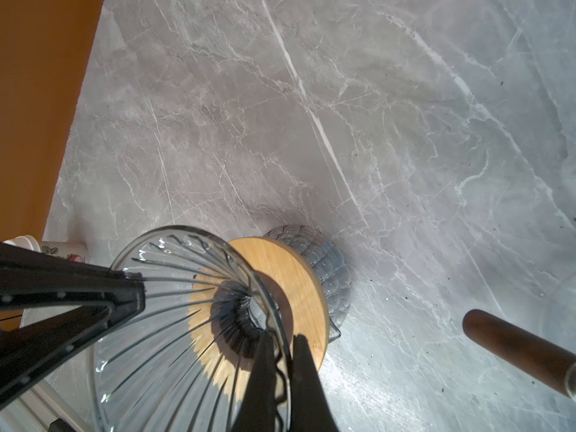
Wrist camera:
Between the spot at (411,72) and the spot at (175,93), the lens is nearest to the spot at (411,72).
The distance between the lens and the spot at (459,92) is 216 mm.
The spot at (352,245) sits deeper in the scene than the spot at (260,378), by 171 mm.
The spot at (352,245) and the spot at (459,92) are 164 mm apart.
As the crow flies, the spot at (260,378) to the spot at (276,227) is 202 mm.
